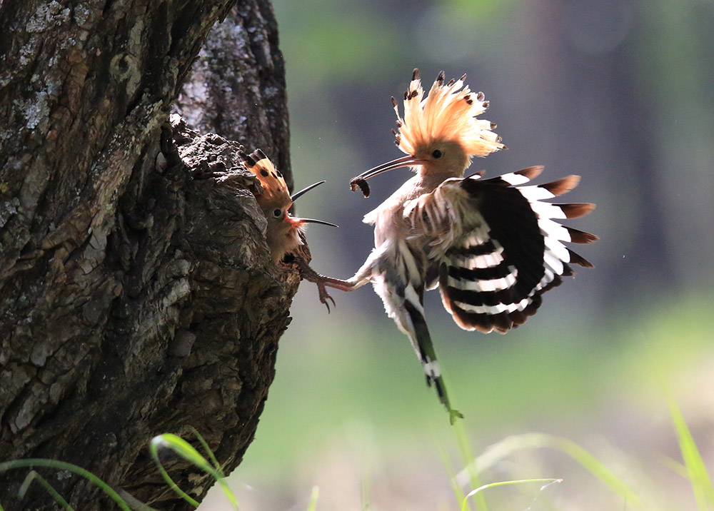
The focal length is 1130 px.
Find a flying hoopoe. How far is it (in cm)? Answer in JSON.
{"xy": [463, 226], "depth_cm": 72.4}
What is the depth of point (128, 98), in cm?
59.1
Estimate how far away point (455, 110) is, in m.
0.741
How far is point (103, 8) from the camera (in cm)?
57.9
